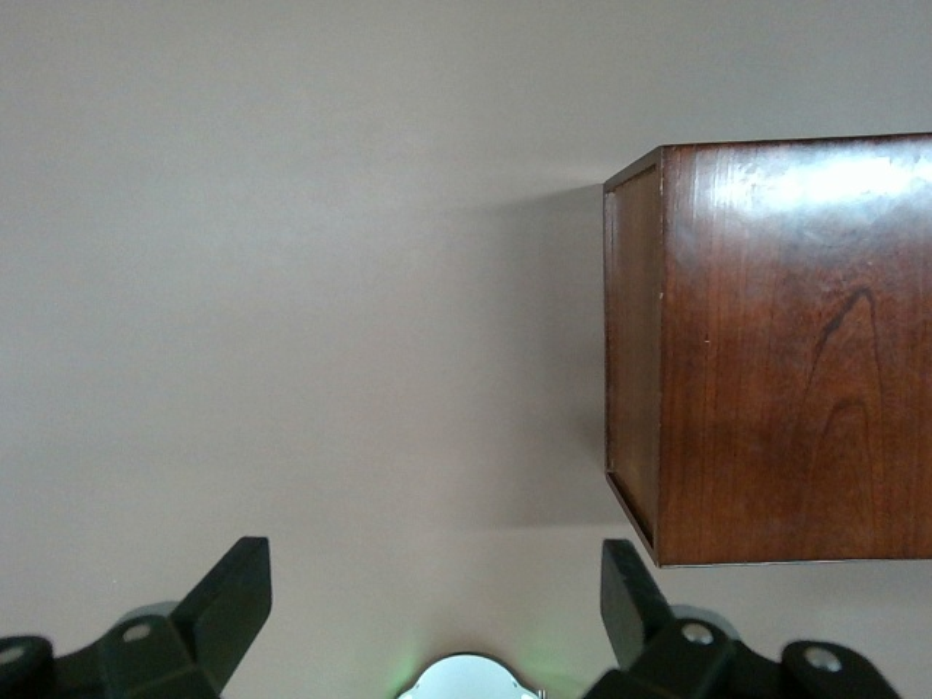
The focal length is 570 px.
Query: Tell me the distance between the camera and the block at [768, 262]. Report lengths in centimeters.
Result: 43.3cm.
Query: wrist camera: gripper needs up or down to point at the block?
Result: Up.
Query: L/R offset to the block from the tips? Report lengths in centimeters.
Result: Right 24.0cm.
